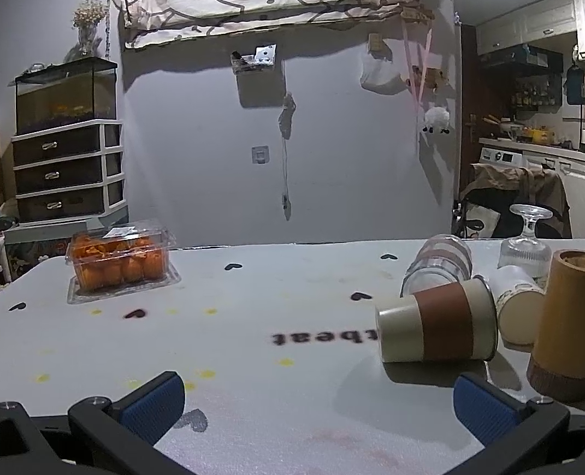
Operator: Which sits in front relative to the camera, the spot at pixel <382, 358> or the spot at pixel <216, 291>?
Robot: spot at pixel <382, 358>
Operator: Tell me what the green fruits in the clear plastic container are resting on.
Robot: The fruits in the clear container are orange, not green, and the container rests on the white tabletop.
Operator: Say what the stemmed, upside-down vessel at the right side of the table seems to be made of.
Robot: It seems to be made of clear glass.
Operator: Tell me how far into the scene the white heart-printed table near <266, 319> sits, measured from the camera. Report lengths in cm. No need to be exact. Leave out the unit.
Robot: 47
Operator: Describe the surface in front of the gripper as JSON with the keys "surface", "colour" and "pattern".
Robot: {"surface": "table", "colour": "white", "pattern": "dark hearts, yellow marks and lettering"}
Operator: Can you measure the spot near <438, 326> to the white heart-printed table near <266, 319> in cm? No need to be exact. Leave out the unit.
Robot: 21
